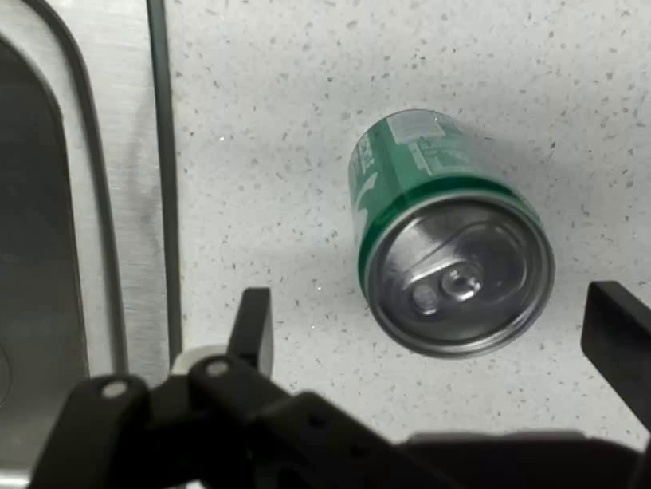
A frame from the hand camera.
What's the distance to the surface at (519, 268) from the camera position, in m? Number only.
0.174
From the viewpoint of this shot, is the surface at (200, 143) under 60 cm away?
Yes
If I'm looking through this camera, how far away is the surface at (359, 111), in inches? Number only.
10.1
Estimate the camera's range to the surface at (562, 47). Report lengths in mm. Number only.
244
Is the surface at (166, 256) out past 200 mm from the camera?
Yes
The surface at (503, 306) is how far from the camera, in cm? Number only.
17.8
